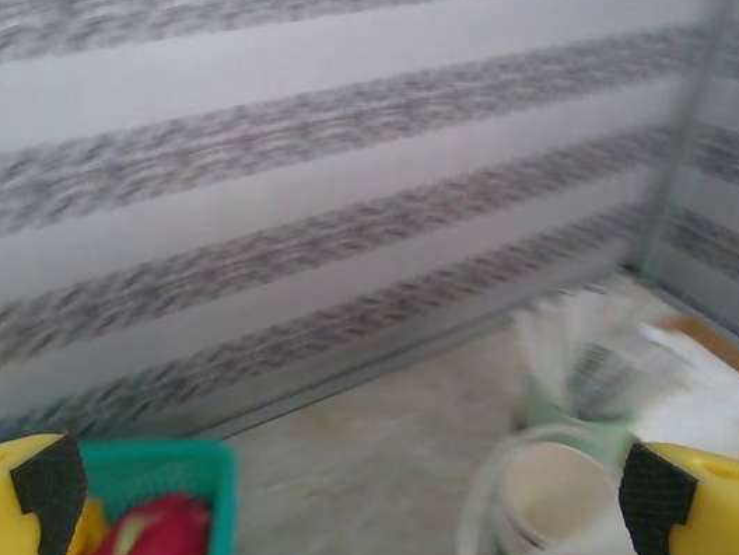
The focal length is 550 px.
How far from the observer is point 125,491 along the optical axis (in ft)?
1.74

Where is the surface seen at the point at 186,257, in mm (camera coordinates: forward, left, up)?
(549, 184, 21)

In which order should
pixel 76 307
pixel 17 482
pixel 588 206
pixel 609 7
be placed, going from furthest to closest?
pixel 588 206 → pixel 609 7 → pixel 76 307 → pixel 17 482

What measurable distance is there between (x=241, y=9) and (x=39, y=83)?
171 mm

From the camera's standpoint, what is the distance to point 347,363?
0.75 metres

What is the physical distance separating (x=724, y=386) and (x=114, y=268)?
703 millimetres

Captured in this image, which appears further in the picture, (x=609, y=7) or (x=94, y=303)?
(x=609, y=7)

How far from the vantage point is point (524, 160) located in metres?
0.71

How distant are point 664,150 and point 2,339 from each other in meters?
0.89

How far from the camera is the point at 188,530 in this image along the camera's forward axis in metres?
0.47

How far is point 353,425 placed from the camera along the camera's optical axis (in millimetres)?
668

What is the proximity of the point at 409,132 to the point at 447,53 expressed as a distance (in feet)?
0.29

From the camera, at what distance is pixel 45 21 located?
1.280 feet

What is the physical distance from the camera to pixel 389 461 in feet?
2.06

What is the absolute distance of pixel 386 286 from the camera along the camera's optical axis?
709 millimetres

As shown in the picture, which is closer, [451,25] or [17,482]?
[17,482]

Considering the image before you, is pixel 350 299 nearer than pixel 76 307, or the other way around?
pixel 76 307

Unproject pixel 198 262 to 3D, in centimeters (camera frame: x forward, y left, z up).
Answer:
(55.8, 17.6, 1.5)

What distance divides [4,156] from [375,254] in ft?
1.30

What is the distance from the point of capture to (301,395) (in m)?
0.71

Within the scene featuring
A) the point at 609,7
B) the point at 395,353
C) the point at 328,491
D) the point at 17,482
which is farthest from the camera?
the point at 395,353

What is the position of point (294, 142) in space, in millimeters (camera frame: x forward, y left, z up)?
(541, 74, 134)

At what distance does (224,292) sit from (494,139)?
0.37m
